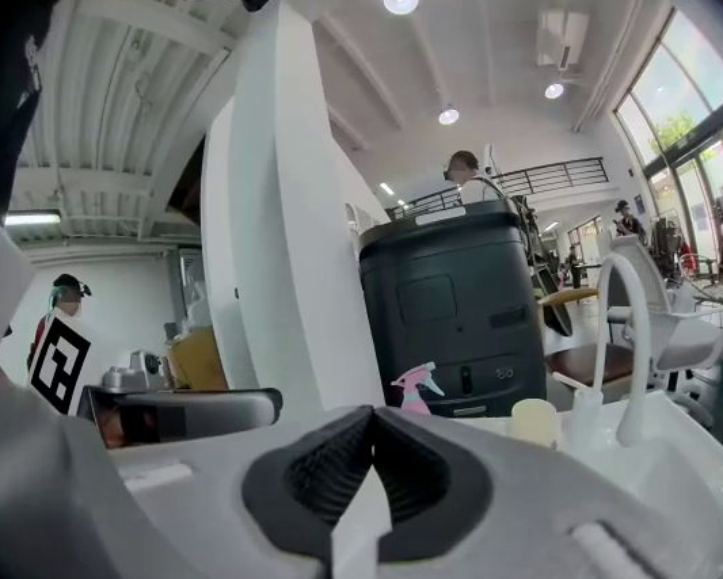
please estimate depth for point (x=215, y=301)
Answer in m. A rough figure will do. -> 1.1
Please report the distance between the lens and point (x=475, y=232). Answer in m. A rough figure will do. -> 0.5
Estimate depth: point (x=419, y=194). Answer in m. A rough figure will do. -> 6.0
So how far away from us is point (x=178, y=319) in this picture, in m? A rough figure will do. -> 1.7
